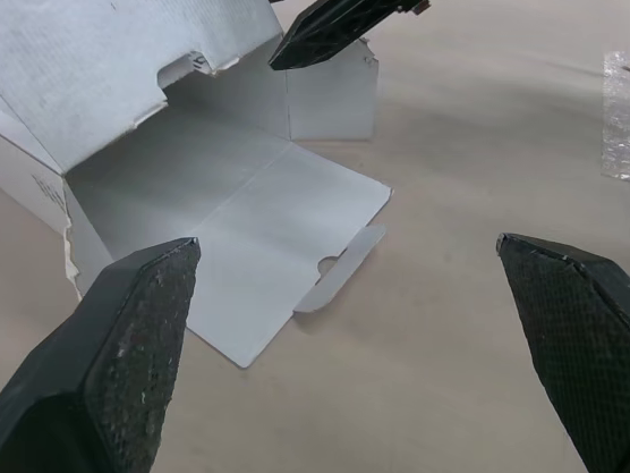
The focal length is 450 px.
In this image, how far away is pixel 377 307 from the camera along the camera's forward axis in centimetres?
24.4

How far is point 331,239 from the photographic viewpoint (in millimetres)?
279

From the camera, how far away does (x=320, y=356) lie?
229mm

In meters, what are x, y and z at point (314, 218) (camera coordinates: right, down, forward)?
(0.000, -0.012, 0.292)

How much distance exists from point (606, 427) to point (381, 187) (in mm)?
250

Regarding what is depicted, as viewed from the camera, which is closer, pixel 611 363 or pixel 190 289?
pixel 611 363

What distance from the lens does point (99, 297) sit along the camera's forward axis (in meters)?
0.07

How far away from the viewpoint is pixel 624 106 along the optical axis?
1.176ft

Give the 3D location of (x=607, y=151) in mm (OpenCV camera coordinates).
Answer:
(220, -64, 324)

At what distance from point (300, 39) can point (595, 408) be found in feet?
0.71

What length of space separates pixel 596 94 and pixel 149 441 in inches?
17.03

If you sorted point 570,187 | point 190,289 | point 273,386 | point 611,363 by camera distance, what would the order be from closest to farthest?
point 611,363 < point 190,289 < point 273,386 < point 570,187

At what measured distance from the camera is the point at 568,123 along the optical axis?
1.142 feet

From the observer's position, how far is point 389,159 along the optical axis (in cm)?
32.7

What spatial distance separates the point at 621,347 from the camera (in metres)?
0.06

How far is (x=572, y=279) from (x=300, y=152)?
27.9 cm

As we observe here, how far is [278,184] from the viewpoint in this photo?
315mm

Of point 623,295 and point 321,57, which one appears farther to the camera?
point 321,57

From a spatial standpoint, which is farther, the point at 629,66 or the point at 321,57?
the point at 629,66

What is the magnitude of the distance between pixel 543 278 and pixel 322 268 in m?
0.19

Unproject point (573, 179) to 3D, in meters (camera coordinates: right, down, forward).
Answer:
(0.183, -0.040, 0.307)

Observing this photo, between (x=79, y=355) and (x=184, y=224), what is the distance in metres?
0.24

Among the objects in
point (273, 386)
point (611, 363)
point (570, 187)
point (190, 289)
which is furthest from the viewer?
point (570, 187)
